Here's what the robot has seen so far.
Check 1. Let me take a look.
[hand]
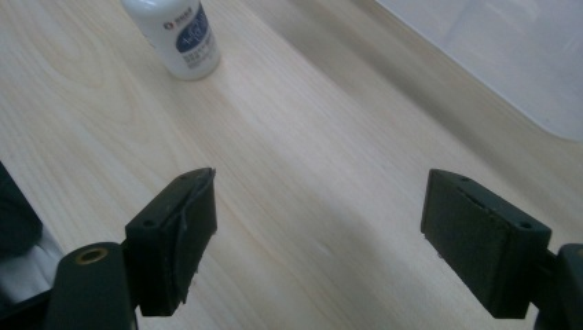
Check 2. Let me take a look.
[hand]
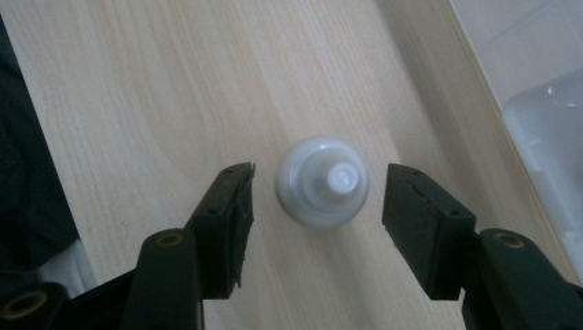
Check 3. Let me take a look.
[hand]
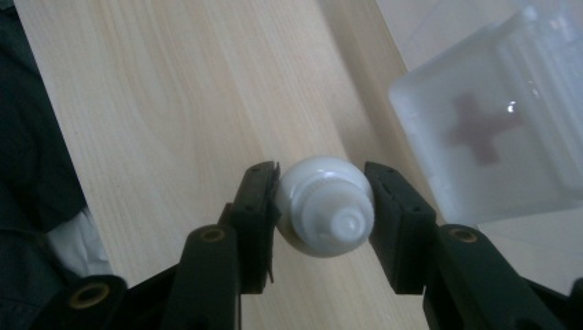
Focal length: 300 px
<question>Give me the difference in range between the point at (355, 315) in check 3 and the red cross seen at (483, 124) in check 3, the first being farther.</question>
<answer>The point at (355, 315) in check 3 is 6.4 centimetres farther back.</answer>
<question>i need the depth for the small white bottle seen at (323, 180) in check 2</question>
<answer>Depth: 12.9 centimetres.</answer>
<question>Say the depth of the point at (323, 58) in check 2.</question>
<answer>14.6 centimetres from the camera.</answer>
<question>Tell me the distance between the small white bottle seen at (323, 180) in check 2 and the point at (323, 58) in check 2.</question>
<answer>My estimate is 6.2 centimetres.</answer>
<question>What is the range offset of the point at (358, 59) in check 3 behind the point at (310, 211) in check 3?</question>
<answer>The point at (358, 59) in check 3 is 10.6 centimetres farther back.</answer>
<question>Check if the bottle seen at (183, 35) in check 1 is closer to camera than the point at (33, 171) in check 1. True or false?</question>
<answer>true</answer>
